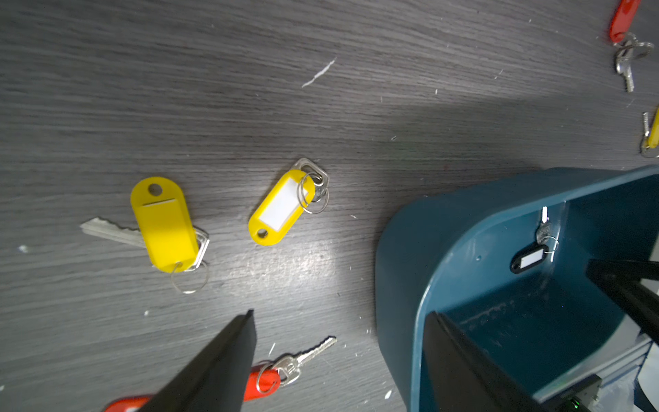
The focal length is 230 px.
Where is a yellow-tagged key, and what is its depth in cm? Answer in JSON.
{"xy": [156, 196], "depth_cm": 11.5}
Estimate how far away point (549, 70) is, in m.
0.190
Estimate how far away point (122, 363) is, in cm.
13.0
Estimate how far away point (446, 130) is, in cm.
16.9
